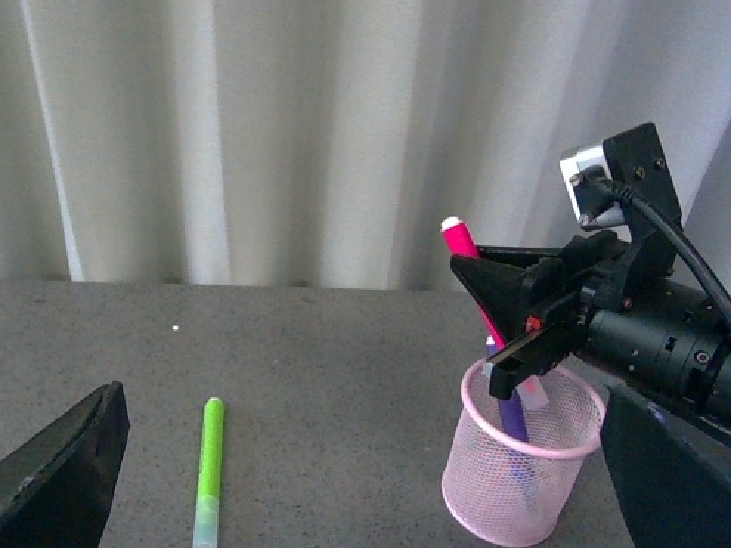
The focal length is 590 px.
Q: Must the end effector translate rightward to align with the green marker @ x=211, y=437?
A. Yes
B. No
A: B.
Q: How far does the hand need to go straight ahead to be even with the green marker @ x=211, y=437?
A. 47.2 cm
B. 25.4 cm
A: B.
